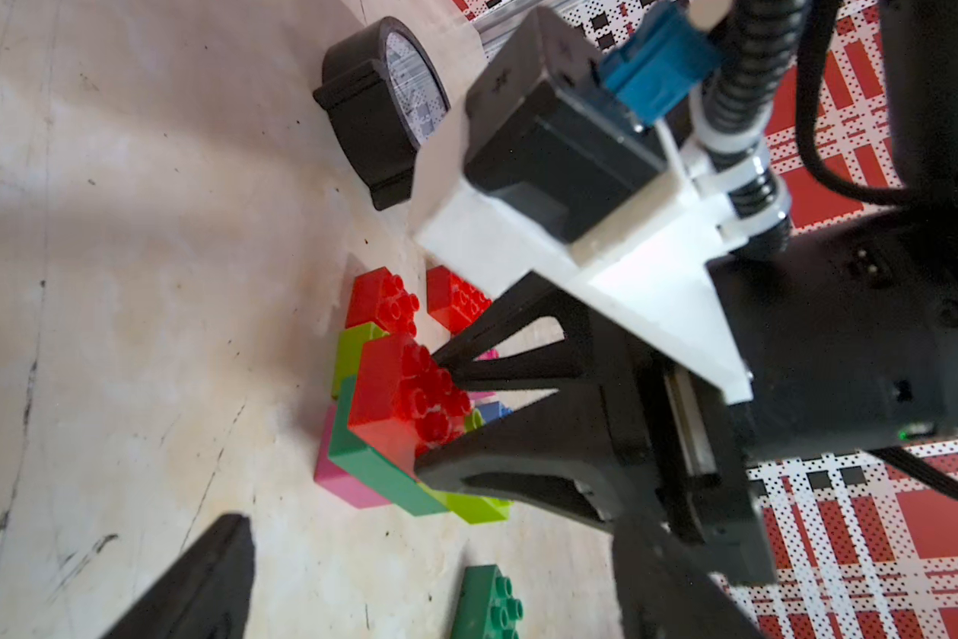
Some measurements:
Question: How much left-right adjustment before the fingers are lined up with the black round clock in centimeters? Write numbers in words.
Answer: Left: two centimetres.

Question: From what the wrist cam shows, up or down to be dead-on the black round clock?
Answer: Up.

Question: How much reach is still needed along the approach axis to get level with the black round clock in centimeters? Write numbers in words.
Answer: Twenty-three centimetres.

